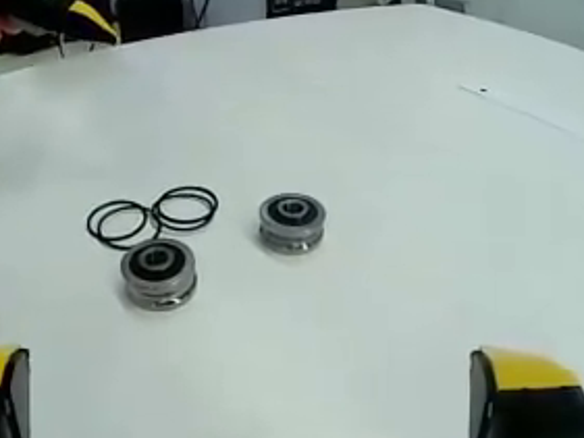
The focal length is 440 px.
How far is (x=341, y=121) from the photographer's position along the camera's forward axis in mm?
436

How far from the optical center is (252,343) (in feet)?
0.711

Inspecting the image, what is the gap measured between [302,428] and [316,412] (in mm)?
11

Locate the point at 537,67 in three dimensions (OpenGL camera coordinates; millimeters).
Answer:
(450, 249, -673)

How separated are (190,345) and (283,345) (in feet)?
0.152

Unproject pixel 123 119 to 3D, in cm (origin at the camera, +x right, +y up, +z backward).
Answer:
(-17.1, 9.9, -41.8)

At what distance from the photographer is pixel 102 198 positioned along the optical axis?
0.307 metres

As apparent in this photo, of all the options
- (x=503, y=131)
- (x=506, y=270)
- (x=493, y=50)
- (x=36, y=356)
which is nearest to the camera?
(x=36, y=356)

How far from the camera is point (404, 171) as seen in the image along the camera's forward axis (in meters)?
0.360

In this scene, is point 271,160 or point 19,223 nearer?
point 19,223

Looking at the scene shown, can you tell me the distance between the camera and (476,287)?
0.253 m

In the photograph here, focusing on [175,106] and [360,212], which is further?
[175,106]

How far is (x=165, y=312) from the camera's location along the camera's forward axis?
0.747ft

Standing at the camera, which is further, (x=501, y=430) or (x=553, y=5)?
(x=553, y=5)

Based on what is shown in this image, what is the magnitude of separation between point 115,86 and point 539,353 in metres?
0.518

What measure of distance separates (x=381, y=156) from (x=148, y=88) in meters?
0.293

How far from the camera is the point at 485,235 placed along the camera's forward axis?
0.294 meters

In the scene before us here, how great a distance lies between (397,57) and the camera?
64.3cm

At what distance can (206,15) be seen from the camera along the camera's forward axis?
2.253m

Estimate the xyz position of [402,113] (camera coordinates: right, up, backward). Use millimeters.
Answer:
(122, 112, -461)

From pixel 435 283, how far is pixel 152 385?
0.167m

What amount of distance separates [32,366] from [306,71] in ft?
1.595

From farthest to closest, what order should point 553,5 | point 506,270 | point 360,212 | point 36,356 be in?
point 553,5
point 360,212
point 506,270
point 36,356
